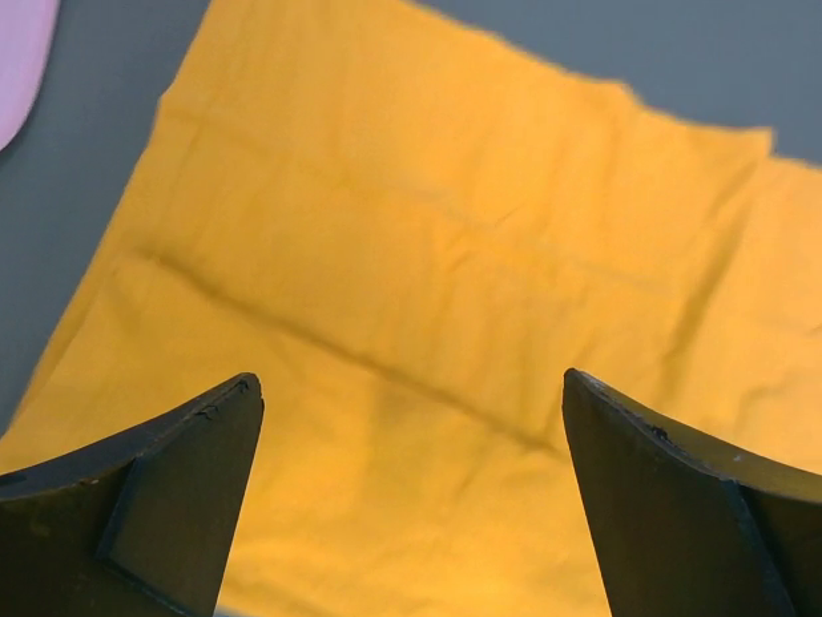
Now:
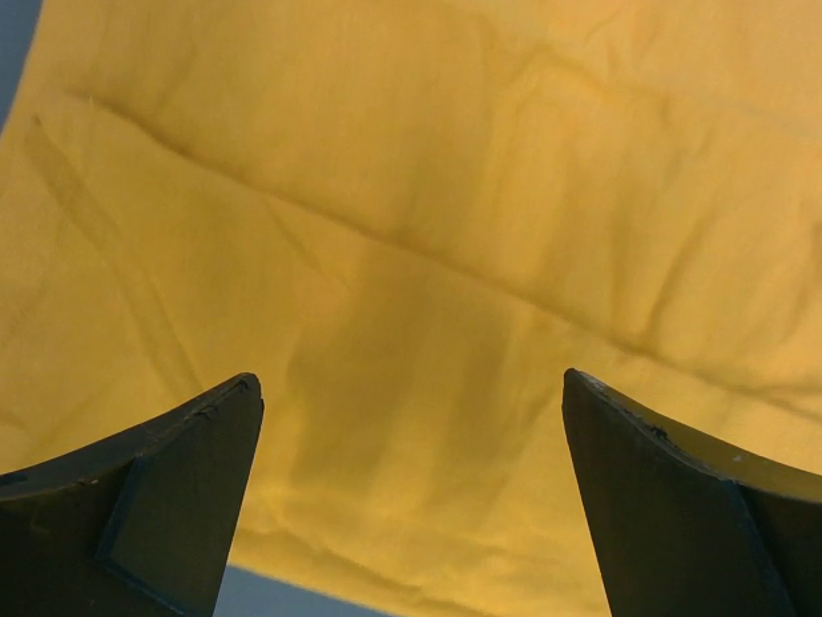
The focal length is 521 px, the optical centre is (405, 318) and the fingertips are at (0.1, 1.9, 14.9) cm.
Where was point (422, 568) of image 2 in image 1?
[373, 614]
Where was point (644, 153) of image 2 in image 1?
[540, 302]
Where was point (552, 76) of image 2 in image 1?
[474, 248]
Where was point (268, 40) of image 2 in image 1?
[278, 217]
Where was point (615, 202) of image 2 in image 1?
[520, 335]
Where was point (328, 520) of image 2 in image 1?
[301, 572]
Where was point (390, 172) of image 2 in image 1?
[358, 309]
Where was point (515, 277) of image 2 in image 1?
[447, 388]
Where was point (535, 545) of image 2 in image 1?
[461, 598]
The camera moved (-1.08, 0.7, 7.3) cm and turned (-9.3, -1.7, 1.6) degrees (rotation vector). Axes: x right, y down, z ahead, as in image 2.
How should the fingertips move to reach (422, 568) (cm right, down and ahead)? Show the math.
Match in image 1: (373, 614)
Lens distortion: small
Corrected for the turn = (373, 614) rotated by (9.3, 1.7, -1.6) degrees = (397, 511)
Disparity in y = 511 − 568 = -57 px
Pixels from centre = 511 − 318 = 193 px
Depth = (focal length × move down − pixels from centre × move ahead) / disparity = (521 × 0.7 − 193 × 7.3) / (-57) = (364.7 − 1408.9) / (-57) = -1044.2 / (-57) = 18.3 cm
Right of the camera = (x − centre x) × depth / focal length = (422 − 405) × 18.3 / 521 = 0.6 cm
Down from the camera = (y − centre y) × depth / focal length = (568 − 318) × 18.3 / 521 = 8.8 cm
Offset = (right, down, depth) − fingertips = (0.6, 8.8, 18.3) − (0.1, 1.9, 14.9) = (0.5, 6.9, 3.4) cm
Is that point where the fingertips would close? no
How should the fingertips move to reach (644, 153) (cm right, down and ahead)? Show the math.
Match in image 1: (540, 302)
Lens distortion: small
Corrected for the turn = (540, 302) rotated by (9.3, 1.7, -1.6) degrees = (558, 212)
Disparity in x = 558 − 644 = -86 px
Pixels from centre = 558 − 405 = 153 px
Depth = (focal length × move right − pixels from centre × move ahead) / disparity = (521 × (-1.08) − 153 × 7.3) / (-86) = (-562.68 − 1116.9) / (-86) = -1679.58 / (-86) = 19.5 cm
Right of the camera = (x − centre x) × depth / focal length = (644 − 405) × 19.5 / 521 = 8.9 cm
Down from the camera = (y − centre y) × depth / focal length = (153 − 318) × 19.5 / 521 = -6.2 cm
Offset = (right, down, depth) − fingertips = (8.9, -6.2, 19.5) − (0.1, 1.9, 14.9) = (8.8, -8.1, 4.6) cm
Is that point where the fingertips would close? no
